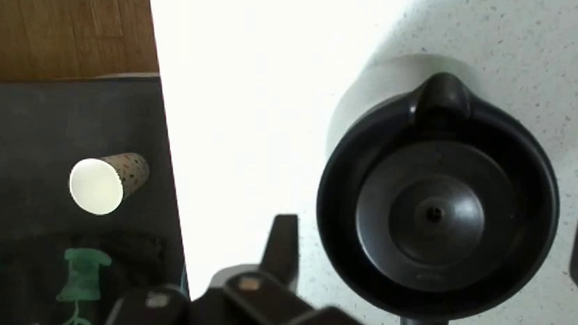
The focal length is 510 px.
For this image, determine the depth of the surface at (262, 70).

44.6 cm.

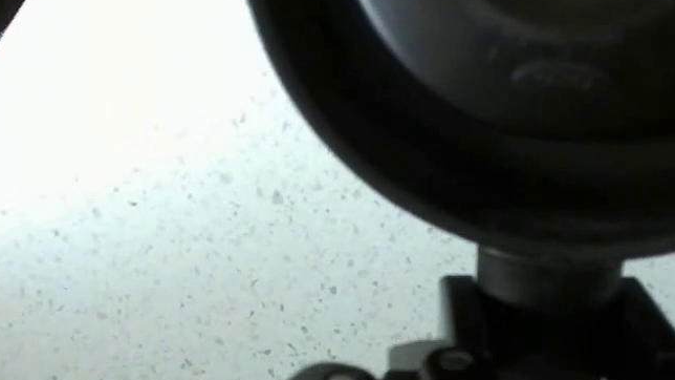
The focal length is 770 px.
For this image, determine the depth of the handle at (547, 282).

14.8 cm.

